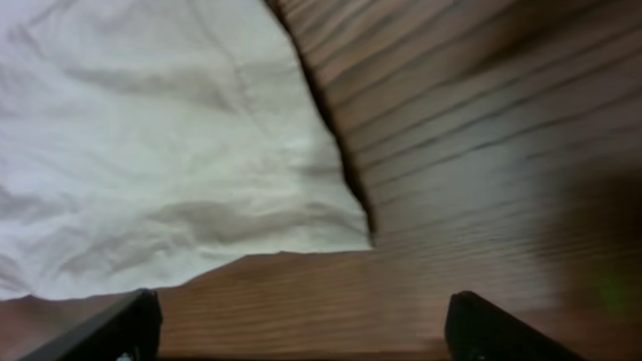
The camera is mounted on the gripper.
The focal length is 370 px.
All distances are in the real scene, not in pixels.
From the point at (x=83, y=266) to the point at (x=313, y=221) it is 0.178 m.
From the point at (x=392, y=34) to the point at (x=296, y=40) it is 0.037 m.
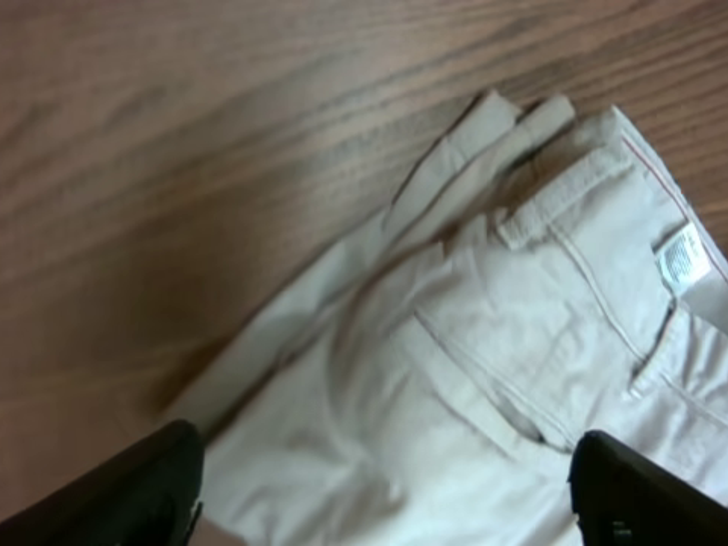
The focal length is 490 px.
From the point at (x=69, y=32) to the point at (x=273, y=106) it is 0.090 m.
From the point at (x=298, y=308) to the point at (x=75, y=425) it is 0.125 m.
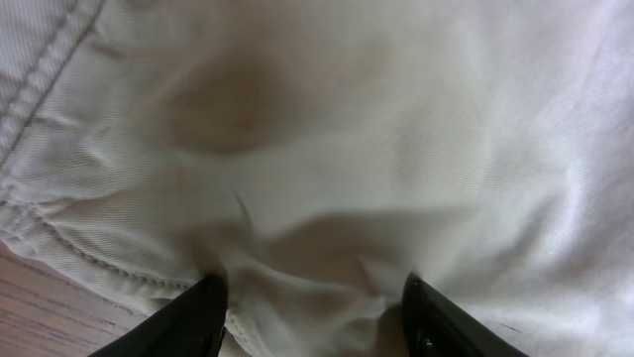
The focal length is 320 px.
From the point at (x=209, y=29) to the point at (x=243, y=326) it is 0.090 m.
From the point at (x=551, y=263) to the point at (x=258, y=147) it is 0.110 m.
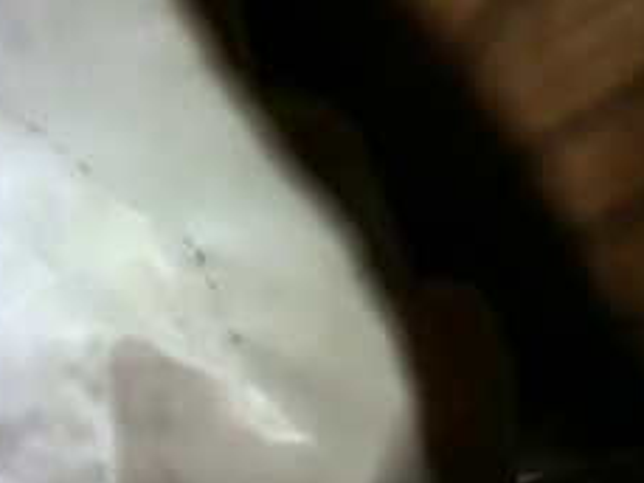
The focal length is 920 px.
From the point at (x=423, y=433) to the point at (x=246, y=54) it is 0.037 m.
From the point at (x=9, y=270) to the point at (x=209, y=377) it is 0.039 m.
